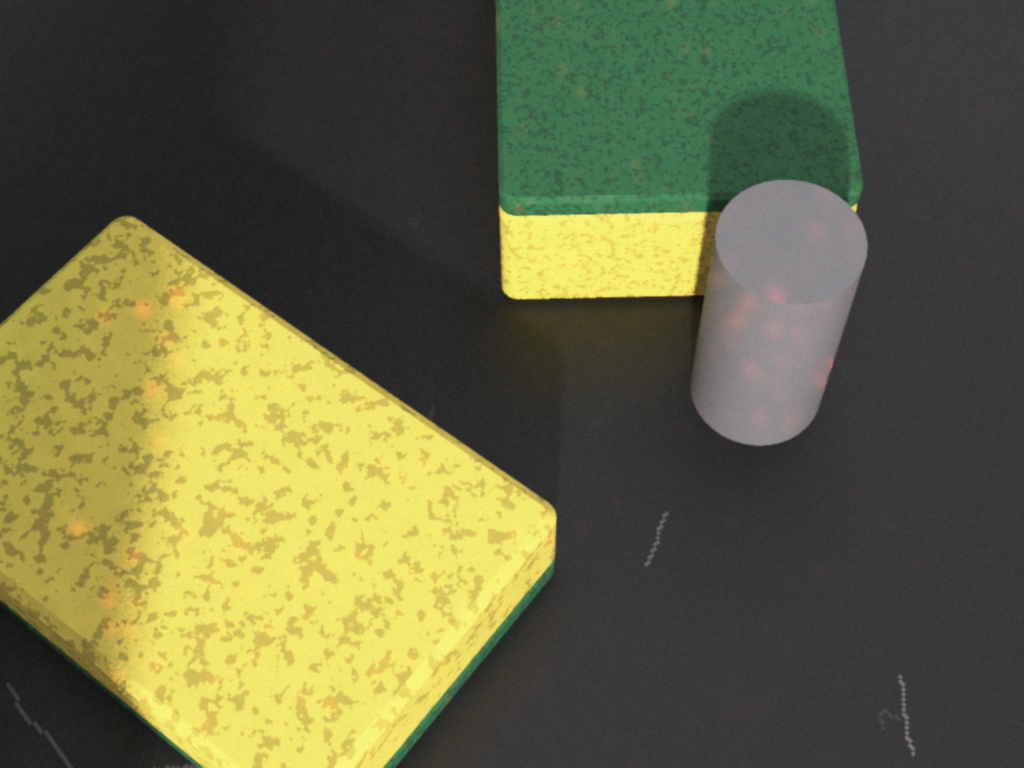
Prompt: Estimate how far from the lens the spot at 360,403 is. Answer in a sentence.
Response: The estimated depth of the spot at 360,403 from the camera is 30.4 cm.

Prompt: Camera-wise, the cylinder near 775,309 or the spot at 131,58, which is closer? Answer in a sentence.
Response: Out of the cylinder near 775,309 and the spot at 131,58, closest to the camera is the cylinder near 775,309.

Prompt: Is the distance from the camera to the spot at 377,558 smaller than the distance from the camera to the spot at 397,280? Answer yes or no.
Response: yes

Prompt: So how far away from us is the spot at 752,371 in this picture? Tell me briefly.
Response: The spot at 752,371 sits 30.4 cm from the camera.

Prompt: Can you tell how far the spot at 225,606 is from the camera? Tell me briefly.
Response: The spot at 225,606 is at a depth of 28.4 cm.

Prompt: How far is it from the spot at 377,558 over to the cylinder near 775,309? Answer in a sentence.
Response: Between the spot at 377,558 and the cylinder near 775,309, the distance is 8.4 cm.

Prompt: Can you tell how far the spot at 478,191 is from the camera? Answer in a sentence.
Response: The estimated depth of the spot at 478,191 from the camera is 36.0 cm.

